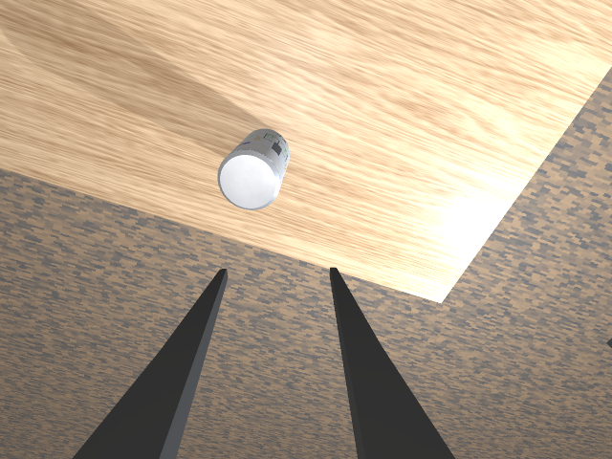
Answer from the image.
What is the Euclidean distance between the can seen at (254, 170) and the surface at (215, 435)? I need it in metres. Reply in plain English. The distance from the can seen at (254, 170) to the surface at (215, 435) is 2.09 m.
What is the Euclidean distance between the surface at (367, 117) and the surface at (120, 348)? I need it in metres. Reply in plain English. The distance from the surface at (367, 117) to the surface at (120, 348) is 1.69 m.
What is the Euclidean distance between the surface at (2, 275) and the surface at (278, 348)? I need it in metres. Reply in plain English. The distance from the surface at (2, 275) to the surface at (278, 348) is 1.26 m.
